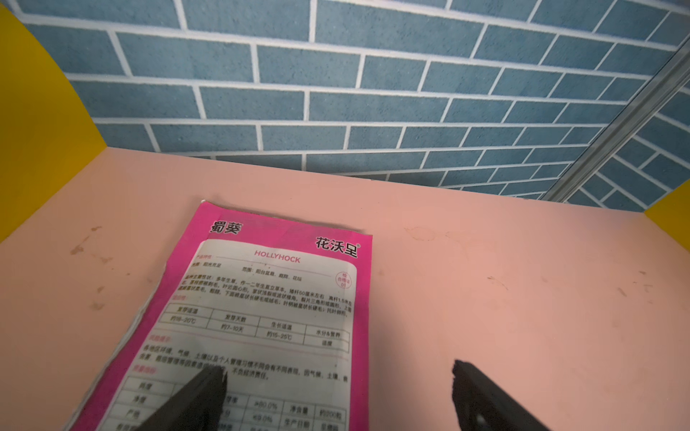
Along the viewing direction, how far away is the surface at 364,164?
401 millimetres
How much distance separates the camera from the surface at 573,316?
153 millimetres
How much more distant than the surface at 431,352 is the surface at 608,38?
226 millimetres
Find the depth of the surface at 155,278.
126 millimetres
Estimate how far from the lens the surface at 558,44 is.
337 millimetres
